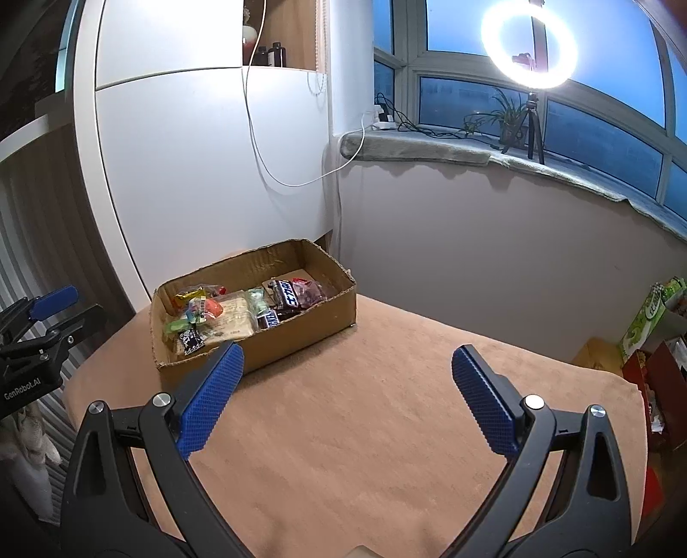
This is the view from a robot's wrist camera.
Input: Is point (120, 305) or is point (284, 425) the farther one from the camera?
1) point (284, 425) 2) point (120, 305)
Output: 2) point (120, 305)
Input: What's the distance to point (478, 362) from the camera position?
1) 0.031 m 2) 0.145 m 3) 0.052 m 4) 0.087 m
Output: 4) 0.087 m
Input: what depth is point (132, 315) at
1) 0.227 m 2) 0.355 m
Output: 2) 0.355 m
Input: Estimate depth: point (251, 266).
1) 0.406 m 2) 0.592 m 3) 0.278 m
Output: 1) 0.406 m
Input: How far apart, point to point, are point (282, 301) and point (284, 425)?
1) 0.086 m 2) 0.306 m 3) 0.162 m 4) 0.046 m
Output: 3) 0.162 m
Input: In this picture, how far from the camera is point (282, 301)?
1) 0.221 m 2) 0.344 m 3) 0.535 m
Output: 2) 0.344 m
Input: Report the depth value at point (152, 224).
1) 0.756 m 2) 0.365 m 3) 1.569 m
Output: 2) 0.365 m
